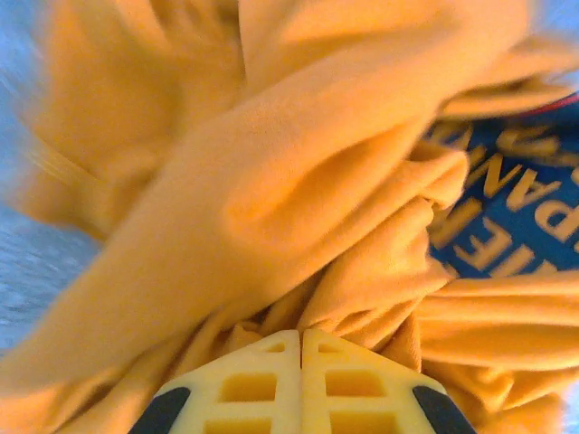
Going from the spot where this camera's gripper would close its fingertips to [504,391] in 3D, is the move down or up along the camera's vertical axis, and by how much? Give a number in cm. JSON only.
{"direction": "down", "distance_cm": 2.9}

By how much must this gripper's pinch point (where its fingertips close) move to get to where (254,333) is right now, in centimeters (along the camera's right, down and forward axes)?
(-1.2, -0.4, 0.3)

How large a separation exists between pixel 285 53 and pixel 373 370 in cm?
9.3

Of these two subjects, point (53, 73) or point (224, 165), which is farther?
point (53, 73)

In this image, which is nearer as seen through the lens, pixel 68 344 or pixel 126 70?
pixel 68 344

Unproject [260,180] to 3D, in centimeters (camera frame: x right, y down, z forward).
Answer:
(-0.9, -0.9, 9.0)

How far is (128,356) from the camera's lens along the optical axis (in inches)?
3.96

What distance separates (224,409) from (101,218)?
0.369ft

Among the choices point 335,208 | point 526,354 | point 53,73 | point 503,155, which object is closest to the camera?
point 335,208

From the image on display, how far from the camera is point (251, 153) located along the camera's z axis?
0.091 m

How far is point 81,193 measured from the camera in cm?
14.4

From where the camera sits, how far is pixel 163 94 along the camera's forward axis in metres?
0.149

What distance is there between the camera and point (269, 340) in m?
0.082

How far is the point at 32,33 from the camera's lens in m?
0.139

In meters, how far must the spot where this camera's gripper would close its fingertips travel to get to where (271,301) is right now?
0.015

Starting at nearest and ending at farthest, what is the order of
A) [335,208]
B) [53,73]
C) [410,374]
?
1. [410,374]
2. [335,208]
3. [53,73]

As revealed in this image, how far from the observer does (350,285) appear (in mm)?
93

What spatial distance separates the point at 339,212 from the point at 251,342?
0.041m

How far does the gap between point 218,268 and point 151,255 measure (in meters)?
0.019

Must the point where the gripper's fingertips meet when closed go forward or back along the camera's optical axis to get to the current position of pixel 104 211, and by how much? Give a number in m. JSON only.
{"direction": "forward", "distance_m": 0.050}

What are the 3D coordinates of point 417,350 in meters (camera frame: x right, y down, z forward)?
(0.036, 0.039, 0.103)

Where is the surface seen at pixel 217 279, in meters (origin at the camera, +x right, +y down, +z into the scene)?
(-0.021, 0.017, 0.096)

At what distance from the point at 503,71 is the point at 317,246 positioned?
0.101m

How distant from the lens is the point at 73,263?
14.4 cm

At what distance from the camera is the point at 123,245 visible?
99 millimetres

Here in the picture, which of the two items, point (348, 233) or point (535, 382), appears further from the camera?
point (535, 382)
